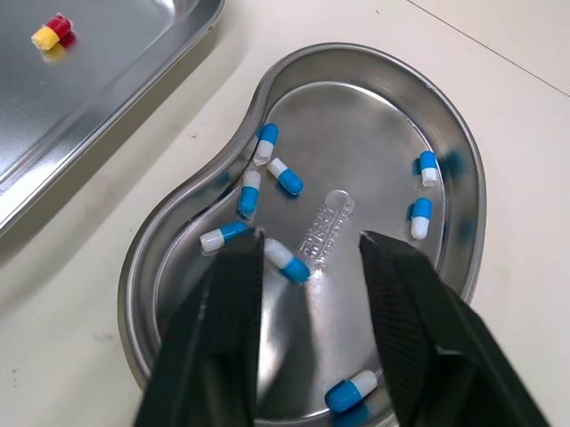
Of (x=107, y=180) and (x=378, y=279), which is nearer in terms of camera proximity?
(x=378, y=279)

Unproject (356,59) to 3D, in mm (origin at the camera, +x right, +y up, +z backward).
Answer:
(36, 79, -178)

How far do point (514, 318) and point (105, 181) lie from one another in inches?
7.66

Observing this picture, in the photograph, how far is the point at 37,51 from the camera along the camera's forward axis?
16.5cm

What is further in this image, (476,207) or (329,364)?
(476,207)

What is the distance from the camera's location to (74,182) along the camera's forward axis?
0.143 metres

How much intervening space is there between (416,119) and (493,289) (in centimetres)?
9.5

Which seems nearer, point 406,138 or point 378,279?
point 378,279

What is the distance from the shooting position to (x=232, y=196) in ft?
0.491

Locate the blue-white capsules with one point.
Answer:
(286, 175)

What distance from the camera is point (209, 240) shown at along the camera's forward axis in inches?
5.46

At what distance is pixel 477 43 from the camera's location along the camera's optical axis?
235 millimetres

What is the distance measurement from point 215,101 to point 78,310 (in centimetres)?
11.1

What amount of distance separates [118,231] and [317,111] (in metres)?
0.110

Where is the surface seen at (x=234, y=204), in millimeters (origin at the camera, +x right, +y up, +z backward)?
(-22, 4, -149)

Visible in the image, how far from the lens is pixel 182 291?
0.132 m

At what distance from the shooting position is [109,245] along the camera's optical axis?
5.46 inches

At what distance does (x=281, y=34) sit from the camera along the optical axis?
20.0 cm
